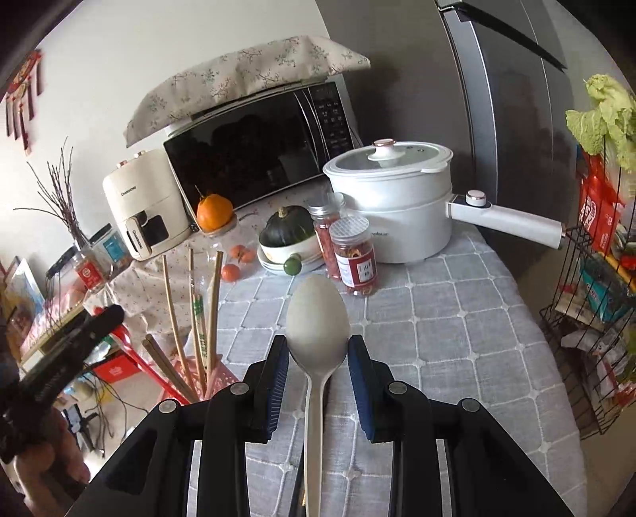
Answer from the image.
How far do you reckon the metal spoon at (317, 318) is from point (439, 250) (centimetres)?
Around 35.7 cm.
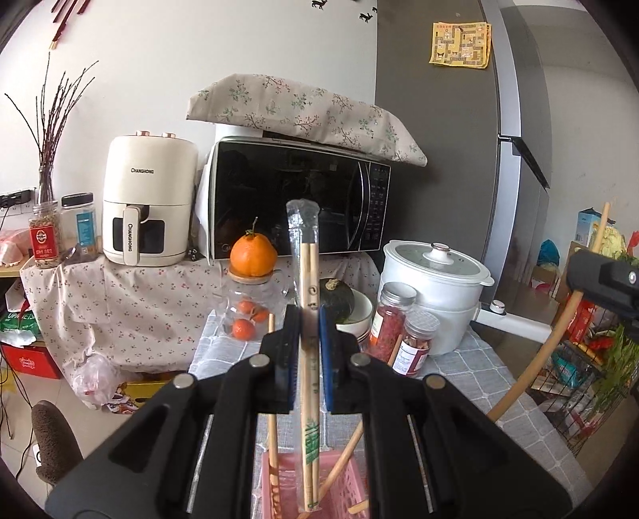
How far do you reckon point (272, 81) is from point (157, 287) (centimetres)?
Around 50.0 cm.
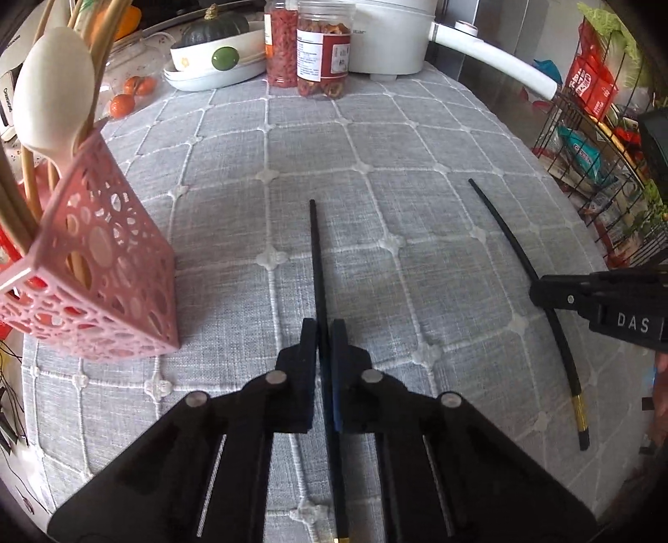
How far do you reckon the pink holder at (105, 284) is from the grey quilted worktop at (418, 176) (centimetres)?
Around 20.8 cm.
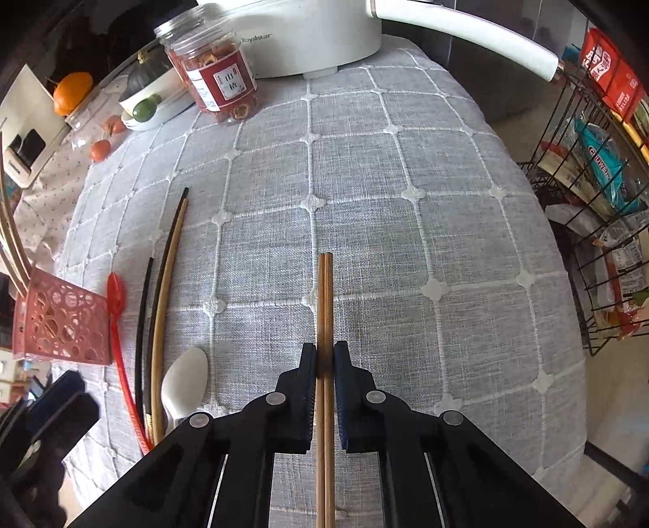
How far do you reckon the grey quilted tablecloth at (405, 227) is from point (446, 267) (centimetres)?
Around 3.7 cm.
